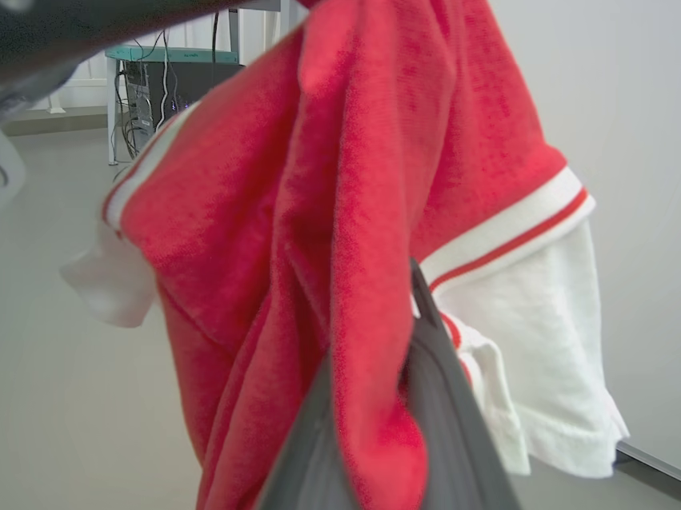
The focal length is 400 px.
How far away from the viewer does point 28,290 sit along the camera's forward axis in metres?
1.04

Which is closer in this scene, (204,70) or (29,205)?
(29,205)

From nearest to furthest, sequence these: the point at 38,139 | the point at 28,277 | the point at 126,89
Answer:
the point at 28,277 < the point at 126,89 < the point at 38,139

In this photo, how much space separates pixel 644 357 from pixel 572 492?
0.27m

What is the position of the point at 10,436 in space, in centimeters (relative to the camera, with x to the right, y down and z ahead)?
(-53.2, 29.4, 68.3)

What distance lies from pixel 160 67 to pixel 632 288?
5.620ft

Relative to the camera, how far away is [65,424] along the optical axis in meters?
0.71

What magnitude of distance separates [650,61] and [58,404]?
41.78 inches

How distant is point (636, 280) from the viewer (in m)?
0.52

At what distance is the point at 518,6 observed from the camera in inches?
19.87

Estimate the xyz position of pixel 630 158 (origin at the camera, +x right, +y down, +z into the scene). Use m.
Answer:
(0.388, -0.130, 0.474)

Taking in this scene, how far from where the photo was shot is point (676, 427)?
53.9 centimetres

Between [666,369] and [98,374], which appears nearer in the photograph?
[666,369]

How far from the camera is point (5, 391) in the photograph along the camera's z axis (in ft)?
2.50

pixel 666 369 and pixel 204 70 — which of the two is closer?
pixel 666 369

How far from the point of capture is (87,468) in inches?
25.25

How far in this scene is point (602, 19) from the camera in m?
0.45

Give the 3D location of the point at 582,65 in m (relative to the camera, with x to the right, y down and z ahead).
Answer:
(0.321, -0.255, 0.477)

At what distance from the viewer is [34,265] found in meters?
1.13

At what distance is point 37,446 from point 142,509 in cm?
22.3

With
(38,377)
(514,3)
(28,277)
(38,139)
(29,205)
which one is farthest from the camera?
(38,139)

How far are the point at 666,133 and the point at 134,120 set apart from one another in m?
1.86

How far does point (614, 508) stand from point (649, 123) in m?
0.61
